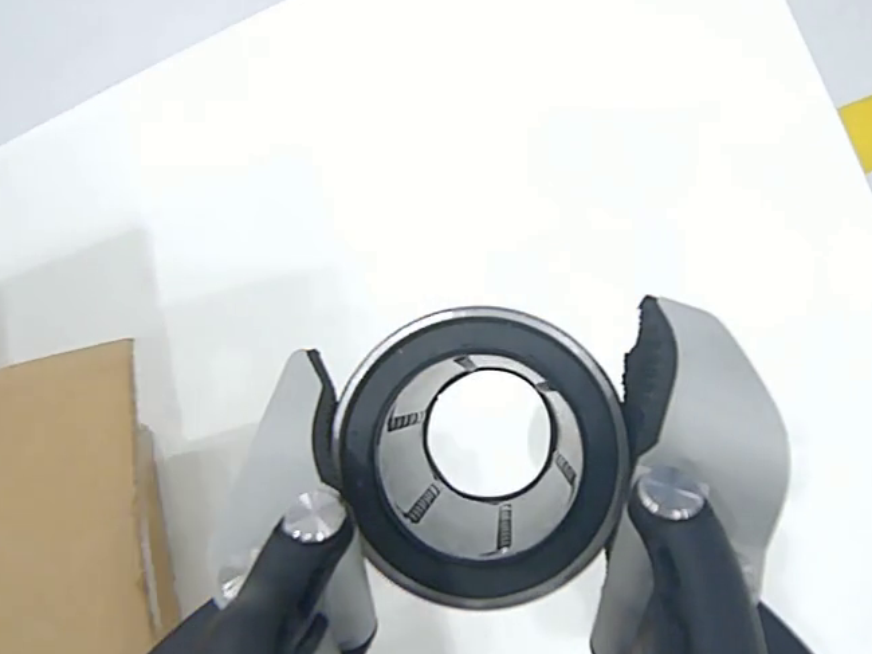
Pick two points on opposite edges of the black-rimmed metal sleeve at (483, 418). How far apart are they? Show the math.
Real size ≈ 4.9 cm
Edges: (483, 308), (483, 609)
Size in the image = 609 − 308 = 301 px
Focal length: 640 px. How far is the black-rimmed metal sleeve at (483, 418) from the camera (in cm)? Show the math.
Distance = focal length × real size ÷ size in the image = 640 × 4.9 ÷ 301 = 10.4 cm
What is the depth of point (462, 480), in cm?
29.3
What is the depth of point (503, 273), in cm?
29.7
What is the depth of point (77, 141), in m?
0.363
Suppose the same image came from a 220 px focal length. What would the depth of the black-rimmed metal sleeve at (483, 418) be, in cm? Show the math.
Distance = focal length × real size ÷ size in the image = 220 × 4.9 ÷ 301 = 3.6 cm
